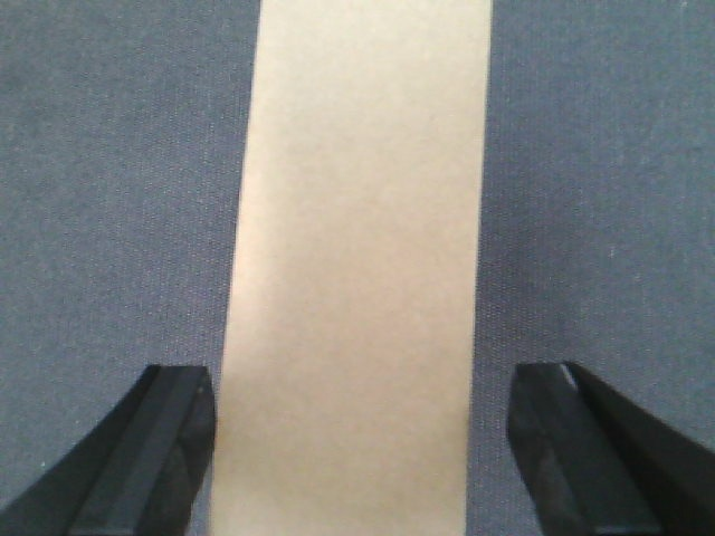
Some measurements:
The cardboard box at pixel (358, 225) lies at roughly 4.0 inches from the camera.
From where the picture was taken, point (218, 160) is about 11.2 inches away.
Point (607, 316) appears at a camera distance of 10.4 inches.
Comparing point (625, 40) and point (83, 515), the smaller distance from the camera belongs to point (83, 515).
